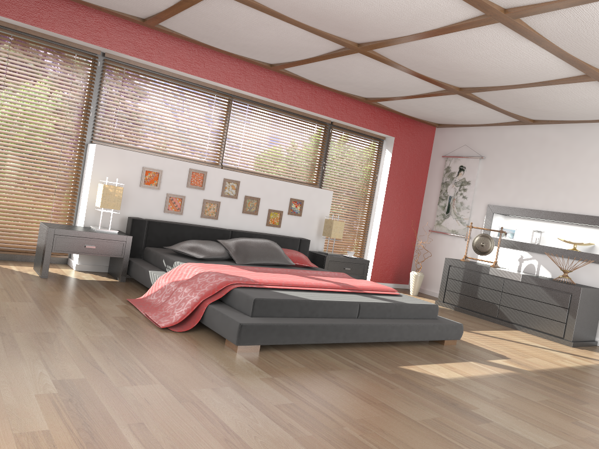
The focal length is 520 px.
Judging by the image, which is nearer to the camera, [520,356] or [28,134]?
[520,356]

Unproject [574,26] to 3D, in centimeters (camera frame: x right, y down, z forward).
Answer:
(175, -126, 330)

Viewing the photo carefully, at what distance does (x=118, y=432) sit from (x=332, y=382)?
1.29 m

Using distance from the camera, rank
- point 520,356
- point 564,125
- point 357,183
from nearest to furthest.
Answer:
point 520,356
point 564,125
point 357,183

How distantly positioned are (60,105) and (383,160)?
421 cm

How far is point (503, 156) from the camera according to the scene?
6690mm

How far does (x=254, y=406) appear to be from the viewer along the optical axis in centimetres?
237

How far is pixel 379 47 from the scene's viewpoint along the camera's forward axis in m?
4.35

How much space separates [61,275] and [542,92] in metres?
4.64

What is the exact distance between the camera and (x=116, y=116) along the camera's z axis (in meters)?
5.23

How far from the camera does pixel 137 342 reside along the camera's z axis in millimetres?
3021

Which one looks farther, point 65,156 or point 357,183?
point 357,183

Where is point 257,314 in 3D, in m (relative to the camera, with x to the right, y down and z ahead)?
(-0.27, 0.58, 3.34)

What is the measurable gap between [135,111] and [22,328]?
2927 mm

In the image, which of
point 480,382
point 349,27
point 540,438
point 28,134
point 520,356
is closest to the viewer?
point 540,438

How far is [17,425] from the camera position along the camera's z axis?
1.84 meters

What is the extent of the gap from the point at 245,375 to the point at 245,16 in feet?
9.20

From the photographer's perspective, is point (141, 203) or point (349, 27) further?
point (141, 203)

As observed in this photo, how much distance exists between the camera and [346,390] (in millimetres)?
2795

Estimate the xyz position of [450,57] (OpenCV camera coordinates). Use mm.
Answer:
(1221, -1354, 4190)

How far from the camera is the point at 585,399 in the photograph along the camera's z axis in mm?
3405

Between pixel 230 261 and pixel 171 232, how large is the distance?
0.69 m

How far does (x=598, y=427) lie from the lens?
2.88 meters
